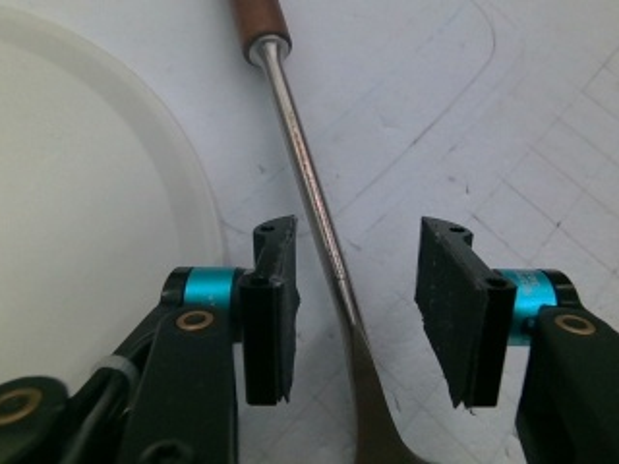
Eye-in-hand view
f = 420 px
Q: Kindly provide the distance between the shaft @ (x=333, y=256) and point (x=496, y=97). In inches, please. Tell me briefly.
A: It's about 4 in.
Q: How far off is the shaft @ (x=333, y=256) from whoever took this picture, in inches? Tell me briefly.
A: Somewhere near 5 in.
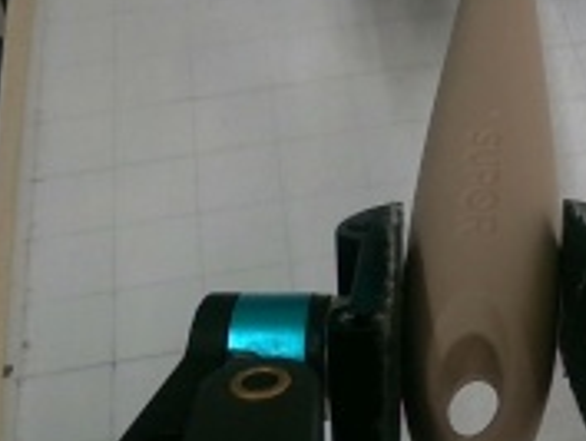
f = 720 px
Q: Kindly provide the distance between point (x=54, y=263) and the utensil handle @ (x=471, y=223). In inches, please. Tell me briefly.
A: It's about 6 in.
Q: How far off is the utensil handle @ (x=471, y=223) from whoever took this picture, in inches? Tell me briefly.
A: Somewhere near 3 in.
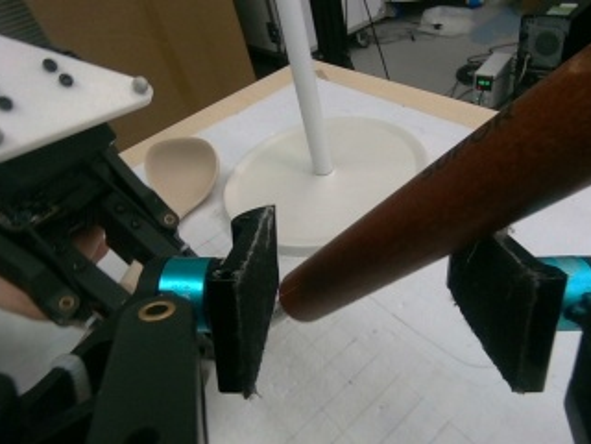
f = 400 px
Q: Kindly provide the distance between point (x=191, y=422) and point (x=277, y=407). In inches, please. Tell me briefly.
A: It's about 9 in.
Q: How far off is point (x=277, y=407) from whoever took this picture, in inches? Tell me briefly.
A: Somewhere near 10 in.
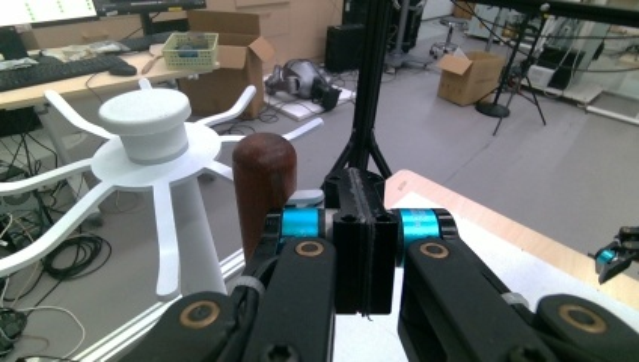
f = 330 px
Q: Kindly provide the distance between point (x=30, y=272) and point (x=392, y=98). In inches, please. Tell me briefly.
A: It's about 103 in.
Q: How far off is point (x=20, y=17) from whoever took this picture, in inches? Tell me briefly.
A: Somewhere near 47 in.
